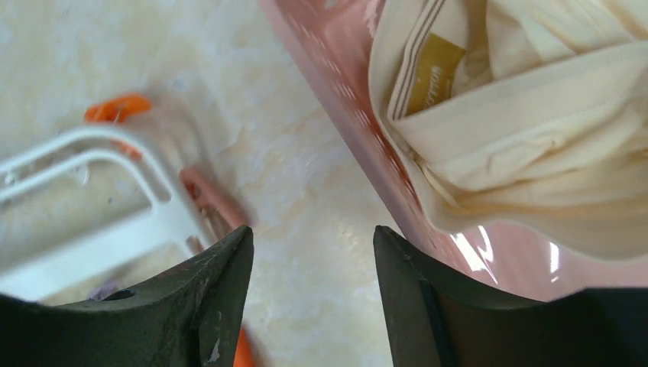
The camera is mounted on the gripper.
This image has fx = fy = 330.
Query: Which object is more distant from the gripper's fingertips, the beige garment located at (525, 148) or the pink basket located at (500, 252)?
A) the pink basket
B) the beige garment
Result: A)
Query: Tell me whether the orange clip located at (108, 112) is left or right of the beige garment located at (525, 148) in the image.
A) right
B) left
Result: B)
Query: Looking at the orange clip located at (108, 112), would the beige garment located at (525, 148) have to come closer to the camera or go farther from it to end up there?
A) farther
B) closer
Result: A)
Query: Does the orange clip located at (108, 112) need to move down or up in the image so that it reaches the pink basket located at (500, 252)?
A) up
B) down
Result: B)
